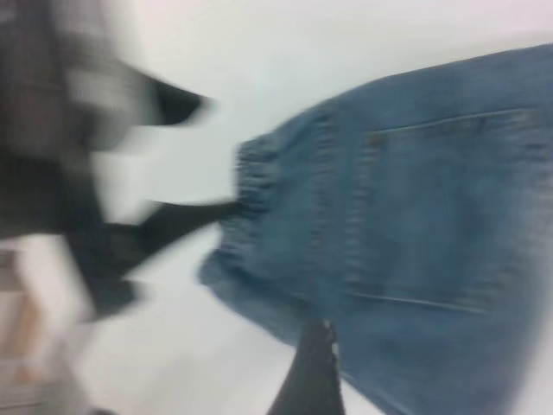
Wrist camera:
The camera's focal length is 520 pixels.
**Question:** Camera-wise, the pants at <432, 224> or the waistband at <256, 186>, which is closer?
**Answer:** The pants

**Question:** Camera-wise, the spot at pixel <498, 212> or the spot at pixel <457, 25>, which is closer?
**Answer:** The spot at pixel <498, 212>

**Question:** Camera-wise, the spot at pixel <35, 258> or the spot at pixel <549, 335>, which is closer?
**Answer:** The spot at pixel <549, 335>

